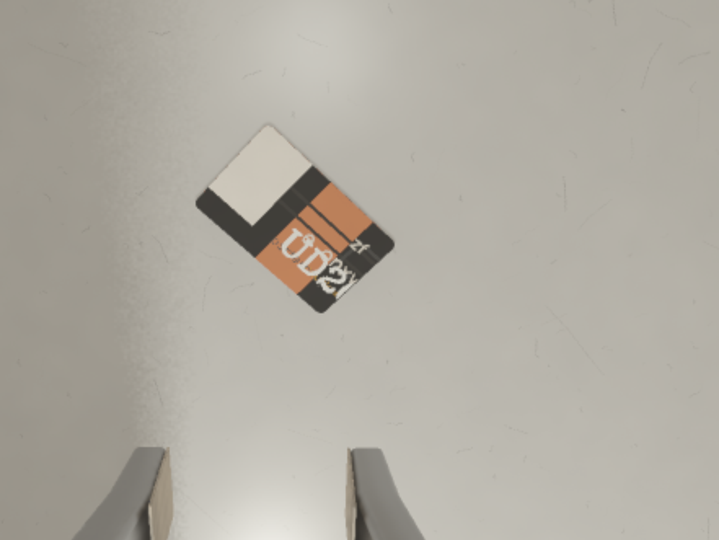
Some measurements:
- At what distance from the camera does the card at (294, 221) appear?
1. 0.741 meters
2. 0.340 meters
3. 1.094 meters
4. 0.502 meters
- 2
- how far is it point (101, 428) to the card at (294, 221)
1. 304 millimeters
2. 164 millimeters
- 2
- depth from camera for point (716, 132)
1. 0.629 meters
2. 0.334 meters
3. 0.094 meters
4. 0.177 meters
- 2
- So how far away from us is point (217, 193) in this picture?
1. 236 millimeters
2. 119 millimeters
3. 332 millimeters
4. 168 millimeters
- 3
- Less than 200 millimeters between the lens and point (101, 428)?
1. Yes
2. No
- 2
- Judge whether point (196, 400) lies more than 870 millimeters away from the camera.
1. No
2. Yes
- 1
